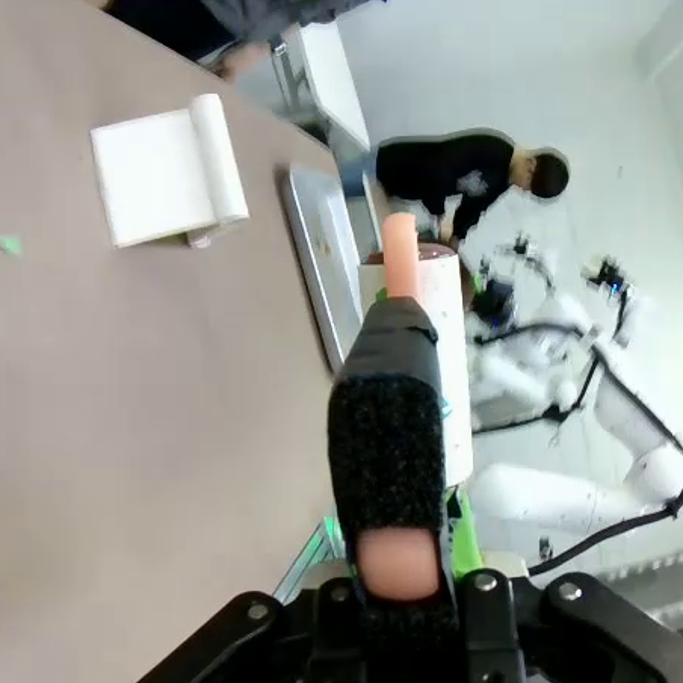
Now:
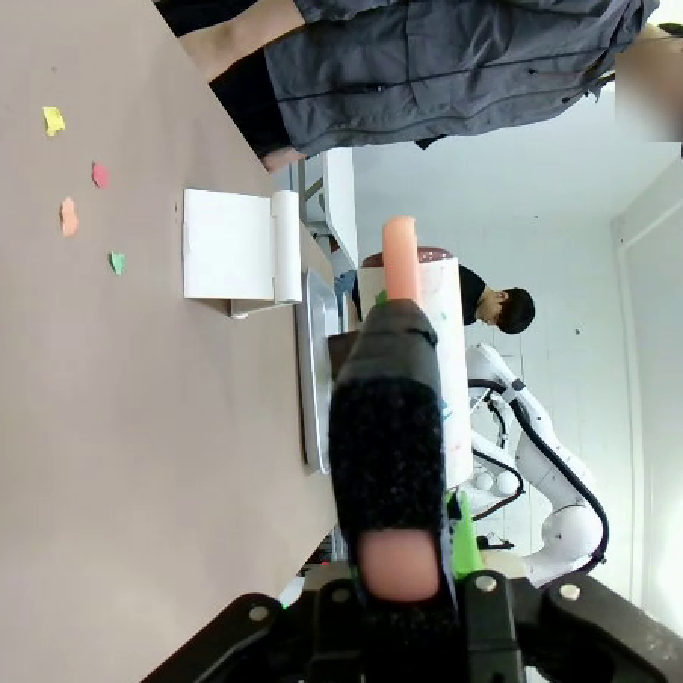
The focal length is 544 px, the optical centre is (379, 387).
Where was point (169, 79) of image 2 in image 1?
[46, 27]
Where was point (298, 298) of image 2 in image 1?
[244, 214]
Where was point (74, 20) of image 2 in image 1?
out of view
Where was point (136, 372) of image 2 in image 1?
[65, 350]
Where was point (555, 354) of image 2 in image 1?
[601, 202]
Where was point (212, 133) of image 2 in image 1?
[122, 62]
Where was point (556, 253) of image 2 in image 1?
[585, 98]
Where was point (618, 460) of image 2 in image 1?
[682, 303]
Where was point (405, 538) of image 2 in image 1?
moved
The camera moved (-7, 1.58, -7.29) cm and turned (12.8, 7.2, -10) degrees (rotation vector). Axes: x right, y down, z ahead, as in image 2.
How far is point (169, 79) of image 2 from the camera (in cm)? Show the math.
Match in image 1: (46, 27)
Lens distortion: too large to triangulate
Depth by eye ~ 40.8 cm
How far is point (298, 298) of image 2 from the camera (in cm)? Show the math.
Match in image 1: (244, 214)
Lens distortion: too large to triangulate
Depth by eye ~ 50.3 cm
